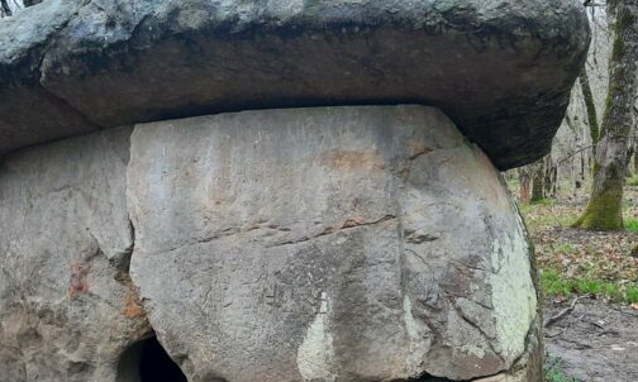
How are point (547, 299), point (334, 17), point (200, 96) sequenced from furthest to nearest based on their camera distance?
point (547, 299), point (200, 96), point (334, 17)

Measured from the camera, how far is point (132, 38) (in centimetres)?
245

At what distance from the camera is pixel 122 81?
2627 millimetres

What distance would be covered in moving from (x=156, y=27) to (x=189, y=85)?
308 mm

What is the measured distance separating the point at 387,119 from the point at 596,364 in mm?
2718

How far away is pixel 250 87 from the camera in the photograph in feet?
8.83

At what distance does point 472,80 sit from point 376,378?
1.19m

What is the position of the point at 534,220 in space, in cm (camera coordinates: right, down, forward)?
(376, 53, 1221)

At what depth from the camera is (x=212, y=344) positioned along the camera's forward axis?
8.87 ft

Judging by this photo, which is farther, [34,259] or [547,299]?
[547,299]

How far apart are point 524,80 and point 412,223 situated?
67 centimetres

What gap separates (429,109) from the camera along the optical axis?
282 centimetres

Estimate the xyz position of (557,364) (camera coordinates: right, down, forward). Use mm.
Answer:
(1527, 1122, 4456)

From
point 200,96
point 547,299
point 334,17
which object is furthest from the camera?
point 547,299

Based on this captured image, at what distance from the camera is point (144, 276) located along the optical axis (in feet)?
9.26

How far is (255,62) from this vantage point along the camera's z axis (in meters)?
2.53

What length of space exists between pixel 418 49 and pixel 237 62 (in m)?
0.66

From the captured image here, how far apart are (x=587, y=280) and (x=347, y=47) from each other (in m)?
5.38

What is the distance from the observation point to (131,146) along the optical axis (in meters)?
2.96

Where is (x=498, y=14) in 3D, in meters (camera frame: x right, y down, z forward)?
(0.57, -0.56, 2.25)

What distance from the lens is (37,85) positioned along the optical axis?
2707mm

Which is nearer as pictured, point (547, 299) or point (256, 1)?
point (256, 1)

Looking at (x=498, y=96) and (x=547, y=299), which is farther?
(x=547, y=299)
